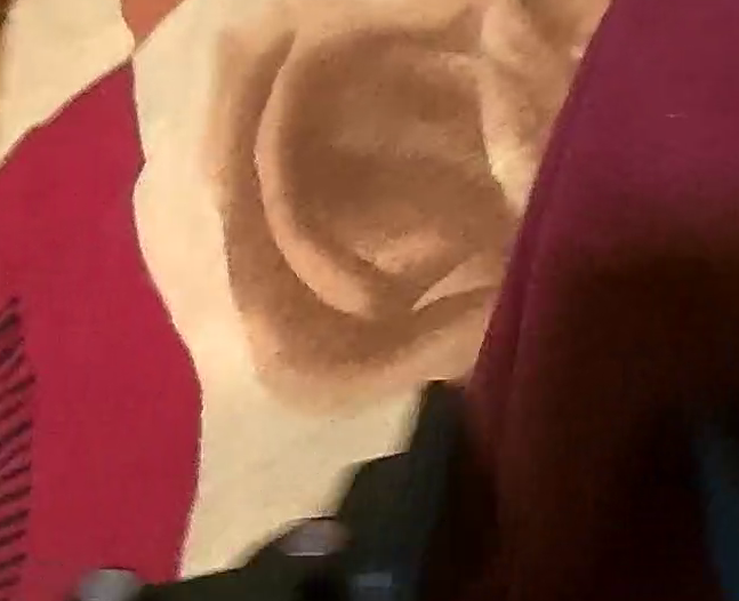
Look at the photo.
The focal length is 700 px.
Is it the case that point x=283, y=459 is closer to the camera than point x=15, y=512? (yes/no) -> yes
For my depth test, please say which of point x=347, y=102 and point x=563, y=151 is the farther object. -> point x=347, y=102
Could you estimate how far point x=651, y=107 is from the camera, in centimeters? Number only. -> 13.5
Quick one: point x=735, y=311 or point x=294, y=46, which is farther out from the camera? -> point x=294, y=46
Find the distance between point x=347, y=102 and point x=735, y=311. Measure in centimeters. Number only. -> 11.9
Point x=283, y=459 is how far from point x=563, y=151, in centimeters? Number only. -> 9.3
